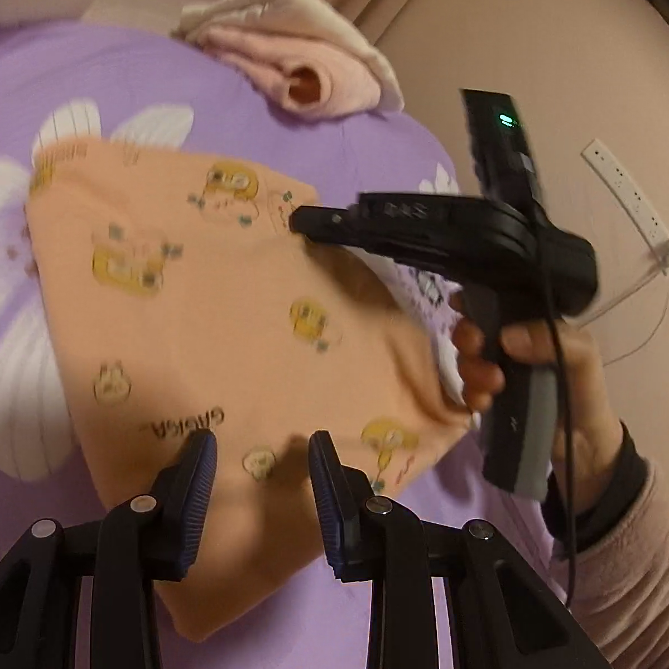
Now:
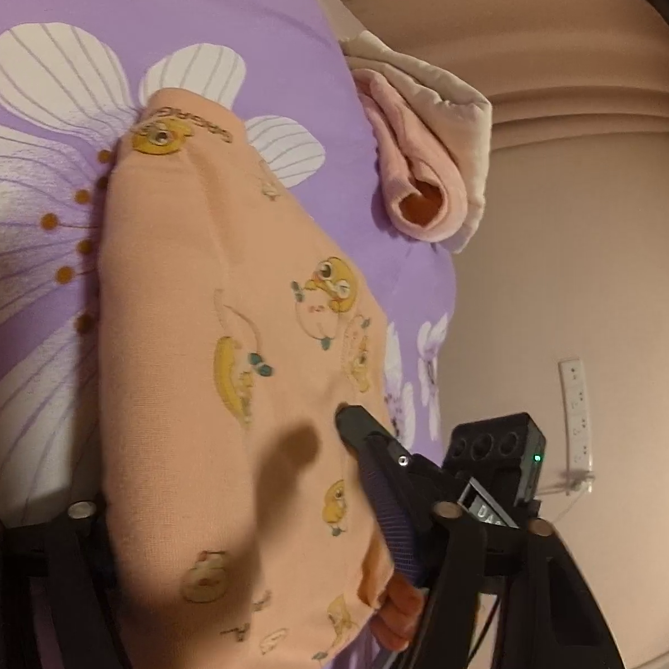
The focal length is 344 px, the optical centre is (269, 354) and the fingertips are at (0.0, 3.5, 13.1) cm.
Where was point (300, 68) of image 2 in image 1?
[134, 72]
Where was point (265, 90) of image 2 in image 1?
[120, 103]
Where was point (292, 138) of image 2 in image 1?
[155, 117]
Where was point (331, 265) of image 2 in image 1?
[217, 170]
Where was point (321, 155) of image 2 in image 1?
[188, 112]
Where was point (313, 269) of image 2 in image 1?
[204, 181]
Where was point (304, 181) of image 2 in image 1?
[188, 134]
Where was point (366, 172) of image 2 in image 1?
[248, 98]
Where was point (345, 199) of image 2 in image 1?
[240, 126]
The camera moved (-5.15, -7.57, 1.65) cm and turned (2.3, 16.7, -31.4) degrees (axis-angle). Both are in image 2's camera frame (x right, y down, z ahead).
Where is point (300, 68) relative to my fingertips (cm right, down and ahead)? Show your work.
Match in image 1: (134, 72)
Lens distortion: large, but it has little effect on this depth
With the camera's turn undone = (134, 72) rotated by (-2.3, -16.7, 31.4) degrees = (201, 12)
Disparity in x = 201 - 300 = -99 px
Pixels from centre = 201 - 269 = -68 px
Depth = (focal length × move right - pixels from centre × move ahead) / disparity = (344 × (-5.15) - (-68) × 1.65) / (-99) = (-1771.6 - (-112.2)) / (-99) = -1659.4 / (-99) = 16.8 cm
Right of the camera ≈ 2.1 cm
Down from the camera ≈ -18.8 cm
From the fingertips = (right, down, depth) - fingertips = (2.1, -18.8, 16.8) - (0.0, 3.5, 13.1) = (2.1, -22.3, 3.7) cm
Is that point where the fingertips would close? no
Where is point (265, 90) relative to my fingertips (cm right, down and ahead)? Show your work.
Match in image 1: (120, 103)
Lens distortion: large, but it has little effect on this depth
With the camera's turn undone = (120, 103) rotated by (-2.3, -16.7, 31.4) degrees = (171, 25)
Disparity in x = 171 - 265 = -94 px
Pixels from centre = 171 - 269 = -98 px
Depth = (focal length × move right - pixels from centre × move ahead) / disparity = (344 × (-5.15) - (-98) × 1.65) / (-94) = (-1771.6 - (-161.7)) / (-94) = -1609.9 / (-94) = 17.1 cm
Right of the camera ≈ -0.2 cm
Down from the camera ≈ -16.7 cm
From the fingertips = (right, down, depth) - fingertips = (-0.2, -16.7, 17.1) - (0.0, 3.5, 13.1) = (-0.2, -20.2, 4.0) cm
Is that point where the fingertips would close? no
